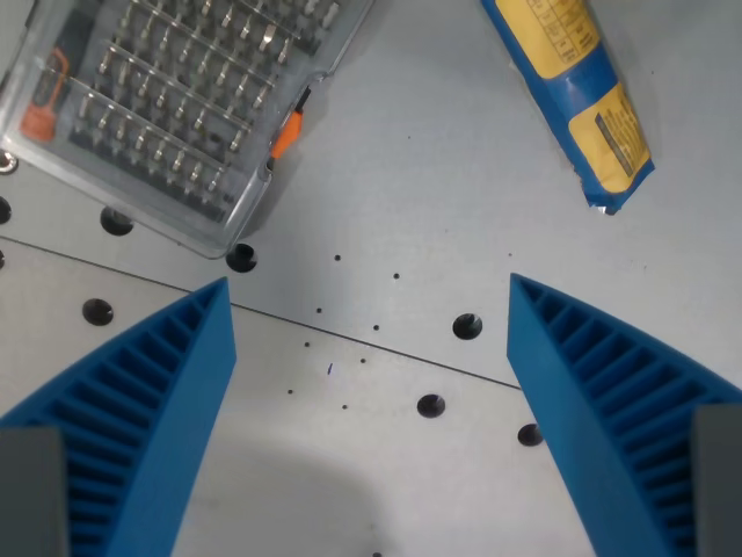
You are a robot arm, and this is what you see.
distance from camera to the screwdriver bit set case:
13.8 inches
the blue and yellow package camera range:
12.9 inches
